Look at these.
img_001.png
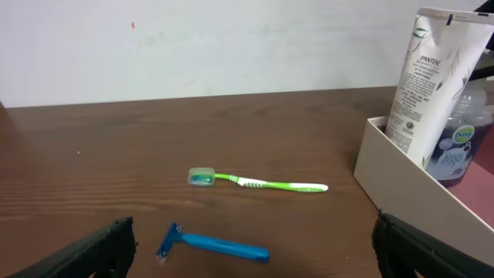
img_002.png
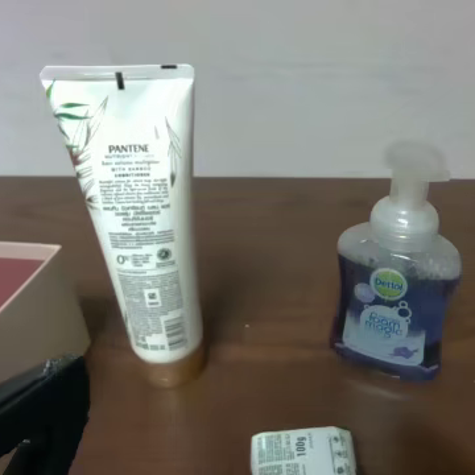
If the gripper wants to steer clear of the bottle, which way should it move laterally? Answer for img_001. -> left
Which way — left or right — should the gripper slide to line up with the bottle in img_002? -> right
